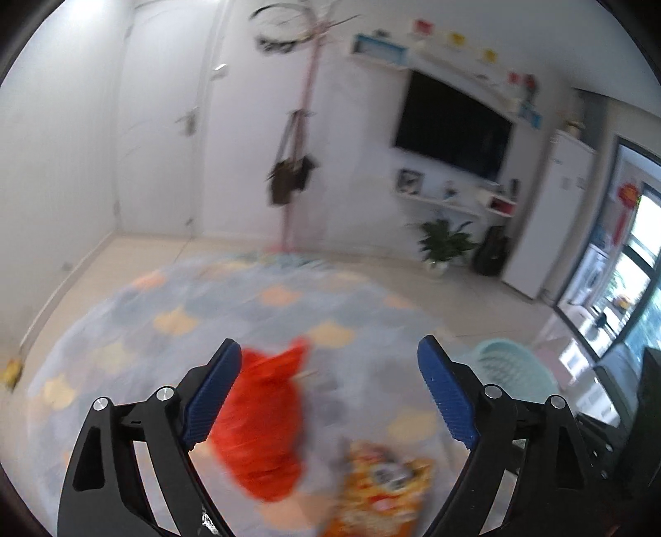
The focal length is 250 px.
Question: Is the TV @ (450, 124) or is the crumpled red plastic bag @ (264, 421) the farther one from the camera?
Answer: the TV

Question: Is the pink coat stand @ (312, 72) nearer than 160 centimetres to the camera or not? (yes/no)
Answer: yes

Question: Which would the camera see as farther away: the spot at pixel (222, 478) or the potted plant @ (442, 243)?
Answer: the potted plant @ (442, 243)

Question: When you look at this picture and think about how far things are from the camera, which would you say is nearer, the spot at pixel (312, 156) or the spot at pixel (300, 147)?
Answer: the spot at pixel (300, 147)

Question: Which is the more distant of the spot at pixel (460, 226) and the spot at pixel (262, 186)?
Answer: the spot at pixel (460, 226)

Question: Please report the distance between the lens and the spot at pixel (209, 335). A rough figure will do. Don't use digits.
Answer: twenty-six centimetres

